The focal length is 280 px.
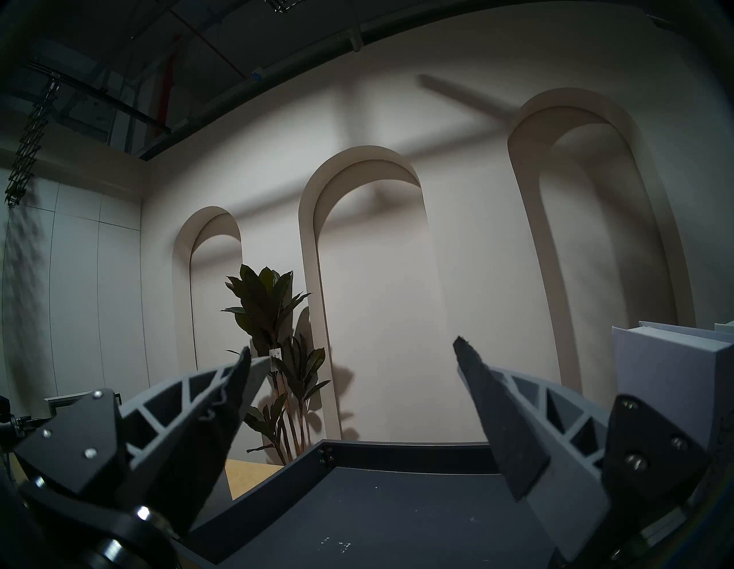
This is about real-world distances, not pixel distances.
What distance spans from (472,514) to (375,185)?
1.801 m

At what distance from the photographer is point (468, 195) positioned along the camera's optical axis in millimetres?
1444

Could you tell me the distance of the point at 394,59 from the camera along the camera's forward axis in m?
1.663

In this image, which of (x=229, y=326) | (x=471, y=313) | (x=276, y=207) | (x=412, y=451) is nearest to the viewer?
(x=412, y=451)

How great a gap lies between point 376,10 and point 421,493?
140.95 inches

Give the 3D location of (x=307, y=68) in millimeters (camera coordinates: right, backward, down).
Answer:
(-427, -1950, -1678)

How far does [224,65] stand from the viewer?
3.264 m

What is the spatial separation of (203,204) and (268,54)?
268.1 cm

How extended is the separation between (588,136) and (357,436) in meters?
2.331

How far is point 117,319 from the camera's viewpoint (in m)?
2.021

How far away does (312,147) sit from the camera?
1.810m

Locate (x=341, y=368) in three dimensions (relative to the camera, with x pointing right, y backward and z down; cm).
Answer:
(-14.5, -182.3, 54.7)

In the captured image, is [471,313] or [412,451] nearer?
[412,451]

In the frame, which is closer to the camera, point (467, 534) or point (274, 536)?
point (467, 534)

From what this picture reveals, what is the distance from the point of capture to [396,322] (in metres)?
1.717

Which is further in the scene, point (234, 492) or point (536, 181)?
point (536, 181)

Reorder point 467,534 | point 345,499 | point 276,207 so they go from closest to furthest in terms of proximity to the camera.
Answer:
point 467,534 < point 345,499 < point 276,207

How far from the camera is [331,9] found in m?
2.735

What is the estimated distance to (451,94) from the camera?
151.4 centimetres

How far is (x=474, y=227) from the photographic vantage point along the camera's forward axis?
1421mm

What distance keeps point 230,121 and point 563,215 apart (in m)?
2.509

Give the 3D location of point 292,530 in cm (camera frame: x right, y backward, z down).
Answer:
(-10.2, -35.0, 35.3)

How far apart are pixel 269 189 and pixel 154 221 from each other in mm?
1312
